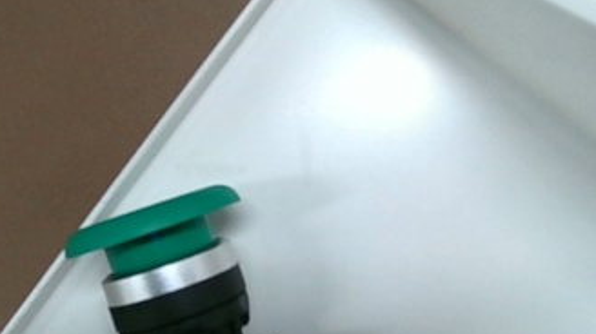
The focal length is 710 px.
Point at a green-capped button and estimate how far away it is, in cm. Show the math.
Position in the image: (162, 233)
Edges: (146, 207), (165, 264)
Size in the image = √((165 - 146)² + (264 - 207)²) = 60 px
Real size ≈ 1.2 cm
Depth = focal length · real size / size in the image = 710 · 1.2 / 60 = 14.2 cm
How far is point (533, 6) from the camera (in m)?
0.126
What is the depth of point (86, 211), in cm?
25.4
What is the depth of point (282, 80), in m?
0.181
